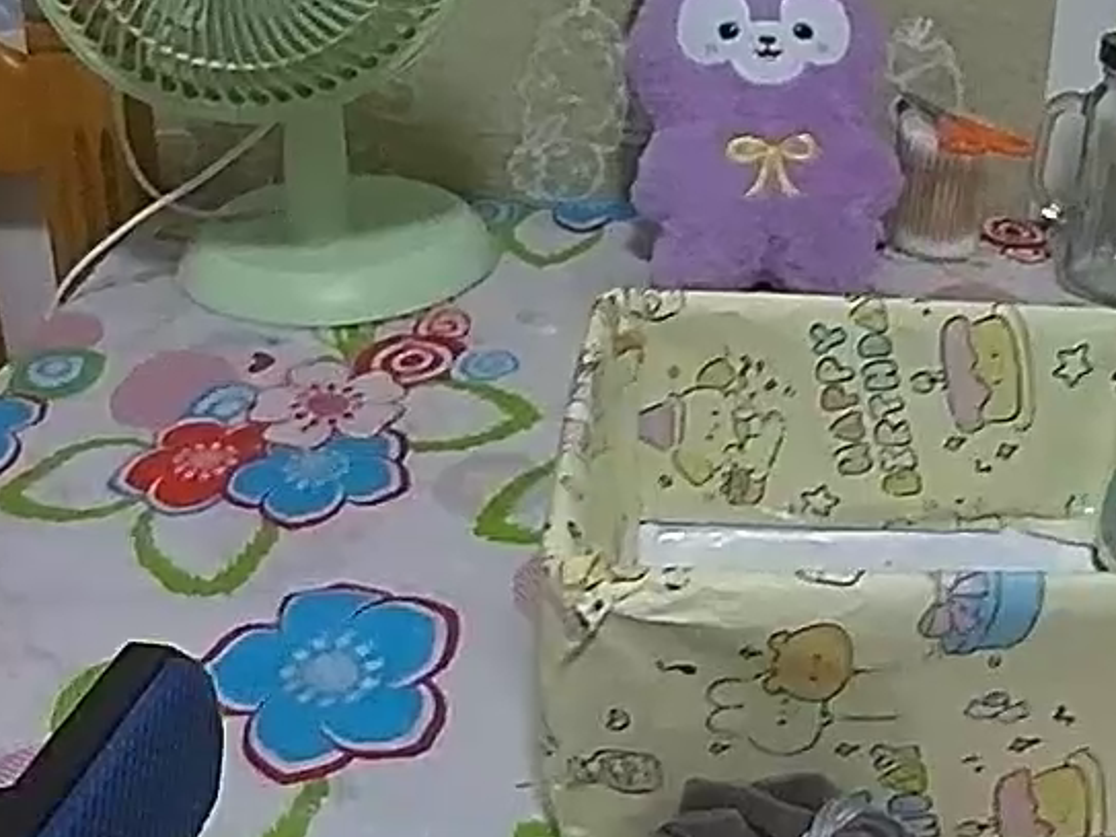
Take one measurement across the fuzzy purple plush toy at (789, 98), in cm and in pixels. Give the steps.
Actual size ~ 13.3 cm
Edges: (641, 106), (890, 94)
Size in pixels = sqrt((890 - 641)**2 + (106 - 94)**2) = 249 px
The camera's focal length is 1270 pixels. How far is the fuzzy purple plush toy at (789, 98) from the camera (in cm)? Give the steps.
Depth = focal length * actual size / size in pixels = 1270 * 13.3 / 249 = 67.8 cm
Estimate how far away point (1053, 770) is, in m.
0.305
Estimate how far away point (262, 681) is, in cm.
36.8
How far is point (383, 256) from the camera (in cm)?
62.7
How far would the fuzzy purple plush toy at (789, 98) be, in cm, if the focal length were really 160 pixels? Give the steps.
Depth = focal length * actual size / size in pixels = 160 * 13.3 / 249 = 8.5 cm
